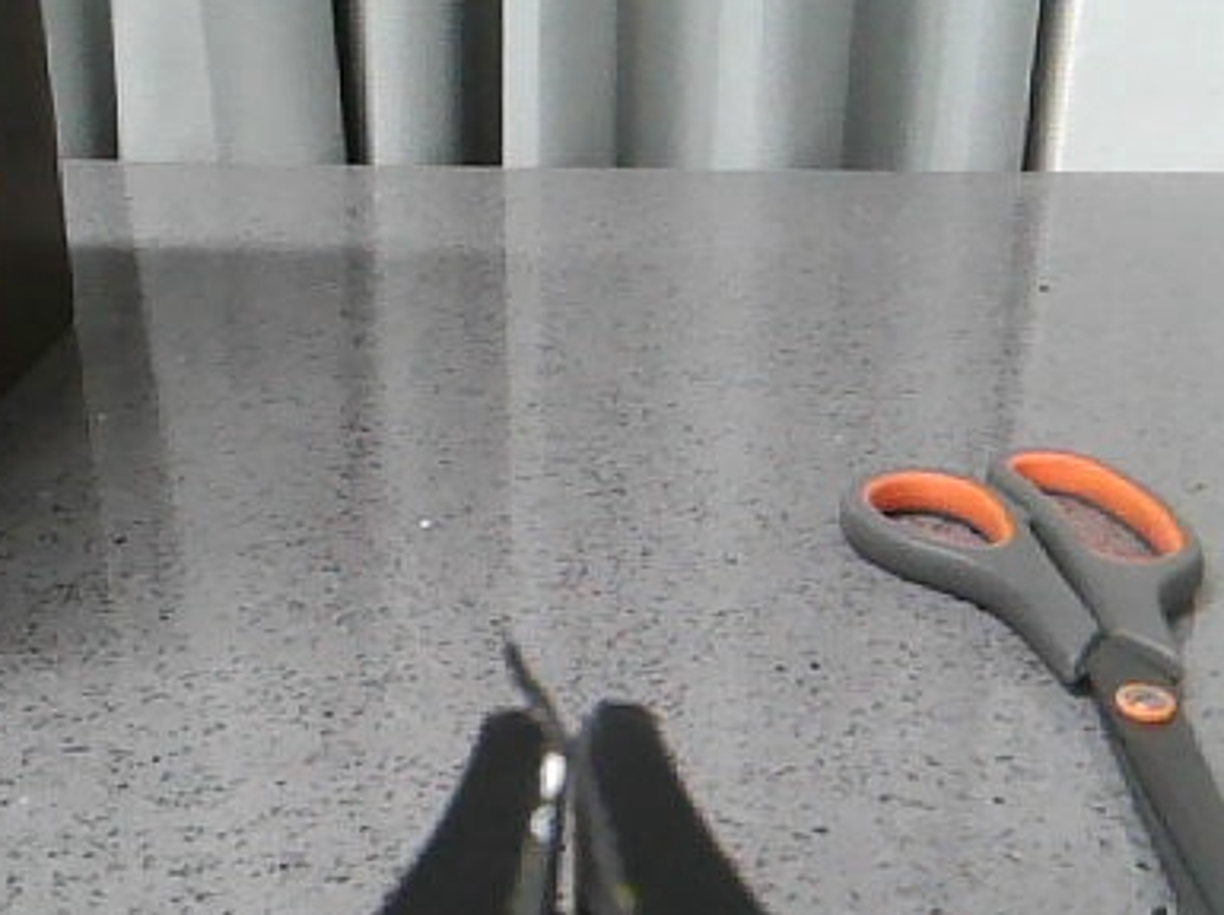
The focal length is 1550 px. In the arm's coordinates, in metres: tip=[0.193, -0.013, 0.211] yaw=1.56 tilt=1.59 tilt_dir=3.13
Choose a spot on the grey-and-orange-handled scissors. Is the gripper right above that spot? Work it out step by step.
Grey-and-orange-handled scissors: at (1088, 649)
Spot straight below the gripper: below the picture
Error right in the picture ≈ 0.099 m
Error up in the picture ≈ 0.180 m
Picture right, in the arm's axes = (cos(yaw), sin(yaw)) = (cos(1.56), sin(1.56)) = (0.011, 1.000)
Picture up, in the arm's axes = (-sin(yaw), cos(yaw)) = (-1.000, 0.011)
Move = error right · picture right + error up · picture up = 0.099 · (0.011, 1.000) + 0.180 · (-1.000, 0.011) = (-0.179, 0.101) m
Target = tip + move = (0.193, -0.013) + (-0.179, 0.101) = (0.014, 0.088) m
Length of the move = √((-0.179)² + 0.101²) = 0.206 m
Lined up (within 0.02 m)? 0.206 ≥ 0.02, so no
